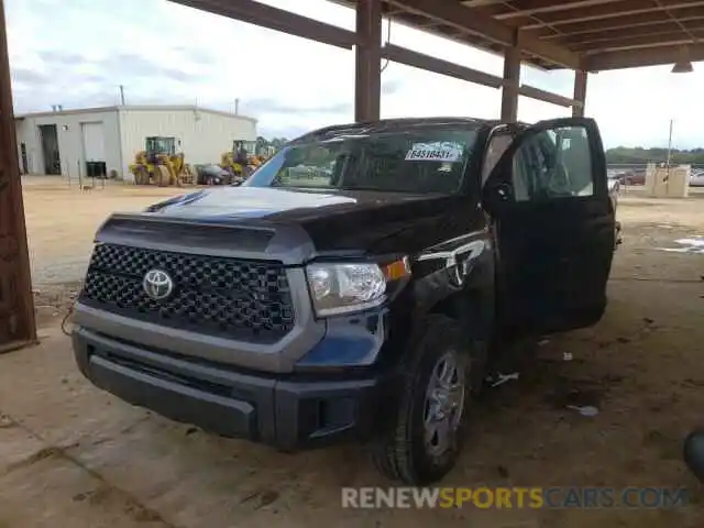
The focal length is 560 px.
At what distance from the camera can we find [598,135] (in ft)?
12.8

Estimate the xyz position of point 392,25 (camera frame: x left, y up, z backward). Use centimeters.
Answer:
(-55, 329, -768)

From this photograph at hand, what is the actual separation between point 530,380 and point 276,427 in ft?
7.46

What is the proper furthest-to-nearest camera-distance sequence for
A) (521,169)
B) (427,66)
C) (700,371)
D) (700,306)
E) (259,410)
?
1. (427,66)
2. (700,306)
3. (700,371)
4. (521,169)
5. (259,410)

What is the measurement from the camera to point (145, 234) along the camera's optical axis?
7.32 ft

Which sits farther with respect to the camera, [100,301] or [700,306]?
[700,306]

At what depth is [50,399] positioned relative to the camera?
3279mm

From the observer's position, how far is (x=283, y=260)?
1925mm

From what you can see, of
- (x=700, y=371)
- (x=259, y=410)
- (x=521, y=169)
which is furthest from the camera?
(x=700, y=371)

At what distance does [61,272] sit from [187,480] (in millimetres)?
5387

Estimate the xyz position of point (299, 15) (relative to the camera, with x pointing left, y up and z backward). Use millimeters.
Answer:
(540, 2566, -5758)

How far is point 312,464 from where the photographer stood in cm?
262

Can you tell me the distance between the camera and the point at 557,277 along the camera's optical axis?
3.37 metres

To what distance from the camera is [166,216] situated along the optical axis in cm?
229

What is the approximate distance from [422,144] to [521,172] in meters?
0.58

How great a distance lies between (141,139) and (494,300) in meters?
38.4

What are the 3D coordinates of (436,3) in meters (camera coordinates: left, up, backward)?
(-1.07, 3.32, -7.11)

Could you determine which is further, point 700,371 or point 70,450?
point 700,371

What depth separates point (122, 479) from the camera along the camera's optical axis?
2.48m

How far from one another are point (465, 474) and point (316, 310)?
1.18m

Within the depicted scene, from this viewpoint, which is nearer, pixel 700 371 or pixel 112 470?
pixel 112 470

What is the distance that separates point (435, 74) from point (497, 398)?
587 cm

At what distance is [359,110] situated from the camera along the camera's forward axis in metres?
6.63
